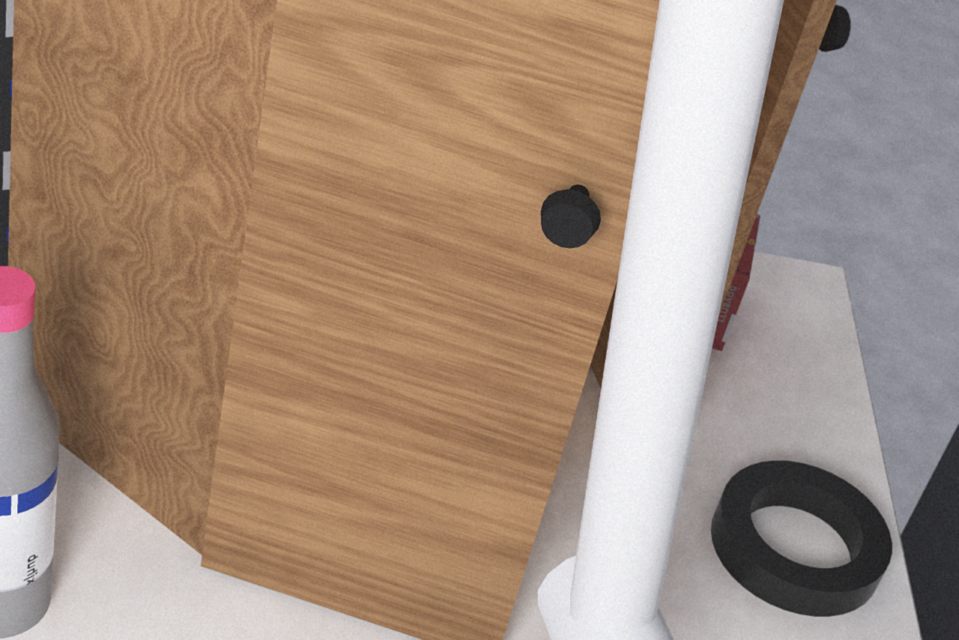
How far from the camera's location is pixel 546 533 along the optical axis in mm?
1081

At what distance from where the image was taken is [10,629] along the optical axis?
3.066 ft

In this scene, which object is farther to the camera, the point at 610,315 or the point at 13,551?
the point at 610,315

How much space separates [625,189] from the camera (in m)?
0.77

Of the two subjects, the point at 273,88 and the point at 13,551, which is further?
the point at 13,551

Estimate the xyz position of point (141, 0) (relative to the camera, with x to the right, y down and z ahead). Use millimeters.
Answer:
(-166, -157, 829)

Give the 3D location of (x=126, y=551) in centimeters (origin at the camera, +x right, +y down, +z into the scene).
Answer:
(-21.0, 13.8, 100.2)

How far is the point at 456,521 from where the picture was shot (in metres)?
0.93

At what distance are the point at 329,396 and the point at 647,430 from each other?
0.28 m

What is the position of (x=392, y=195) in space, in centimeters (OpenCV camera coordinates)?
(-4.2, -5.9, 80.7)

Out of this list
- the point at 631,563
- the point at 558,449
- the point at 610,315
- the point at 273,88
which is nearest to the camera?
the point at 631,563

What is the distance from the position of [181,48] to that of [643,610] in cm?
35.1

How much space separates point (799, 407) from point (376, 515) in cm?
41.3

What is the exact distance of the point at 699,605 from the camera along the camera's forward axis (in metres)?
1.06

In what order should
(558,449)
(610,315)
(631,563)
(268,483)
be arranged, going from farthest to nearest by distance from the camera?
(610,315) > (268,483) > (558,449) > (631,563)

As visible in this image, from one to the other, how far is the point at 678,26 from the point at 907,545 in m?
1.11

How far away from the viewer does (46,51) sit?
2.935ft

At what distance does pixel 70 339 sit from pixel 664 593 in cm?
39.9

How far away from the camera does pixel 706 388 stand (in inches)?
48.15

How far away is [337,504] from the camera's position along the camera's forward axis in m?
0.94

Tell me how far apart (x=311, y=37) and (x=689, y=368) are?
0.25 metres

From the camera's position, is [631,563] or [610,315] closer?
[631,563]

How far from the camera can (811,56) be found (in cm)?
92.9
